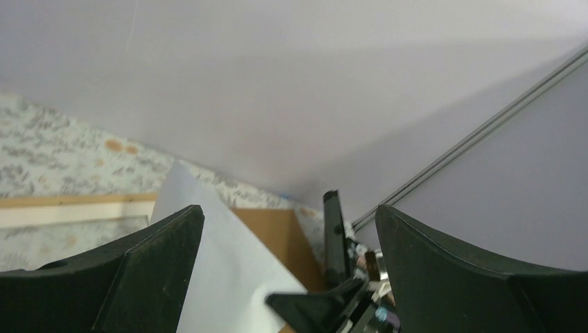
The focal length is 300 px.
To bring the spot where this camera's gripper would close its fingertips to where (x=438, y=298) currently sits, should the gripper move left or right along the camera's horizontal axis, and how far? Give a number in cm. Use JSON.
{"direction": "right", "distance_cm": 4.4}

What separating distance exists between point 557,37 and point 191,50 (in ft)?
2.965

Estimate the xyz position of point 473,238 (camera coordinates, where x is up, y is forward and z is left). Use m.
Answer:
(-0.207, 0.893, -0.539)

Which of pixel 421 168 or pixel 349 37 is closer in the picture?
pixel 349 37

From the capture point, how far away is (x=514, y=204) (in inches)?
33.07

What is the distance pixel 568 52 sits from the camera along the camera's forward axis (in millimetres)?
796

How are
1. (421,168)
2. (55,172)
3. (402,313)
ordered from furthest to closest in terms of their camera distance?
(421,168)
(55,172)
(402,313)

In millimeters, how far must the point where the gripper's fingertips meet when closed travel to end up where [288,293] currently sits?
251

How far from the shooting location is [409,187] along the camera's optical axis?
1.095m

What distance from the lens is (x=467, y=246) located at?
0.089m

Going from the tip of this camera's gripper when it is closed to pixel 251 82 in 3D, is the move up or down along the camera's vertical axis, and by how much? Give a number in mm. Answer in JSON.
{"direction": "up", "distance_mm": 224}

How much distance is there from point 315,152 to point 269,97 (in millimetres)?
249

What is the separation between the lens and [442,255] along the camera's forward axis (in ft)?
0.275

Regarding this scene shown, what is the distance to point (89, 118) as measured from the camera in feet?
2.298

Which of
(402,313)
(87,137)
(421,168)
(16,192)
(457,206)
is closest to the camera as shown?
(402,313)

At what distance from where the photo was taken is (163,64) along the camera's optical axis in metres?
0.637

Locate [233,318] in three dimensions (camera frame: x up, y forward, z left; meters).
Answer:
(-0.175, 0.349, 0.073)

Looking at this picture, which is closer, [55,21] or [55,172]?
[55,21]

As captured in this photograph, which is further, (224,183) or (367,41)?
(224,183)

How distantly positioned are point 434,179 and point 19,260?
110.5 centimetres

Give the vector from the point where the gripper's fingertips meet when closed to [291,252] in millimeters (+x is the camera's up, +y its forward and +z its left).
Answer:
(-225, 726, 9)

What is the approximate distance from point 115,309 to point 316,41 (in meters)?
0.672

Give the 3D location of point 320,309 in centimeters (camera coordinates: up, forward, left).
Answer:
(-16.8, 35.8, -3.0)

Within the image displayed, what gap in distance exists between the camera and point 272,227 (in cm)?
89.3

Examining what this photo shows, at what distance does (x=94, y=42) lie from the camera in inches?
22.96

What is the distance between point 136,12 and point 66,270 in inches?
25.14

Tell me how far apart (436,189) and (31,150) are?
3.663 ft
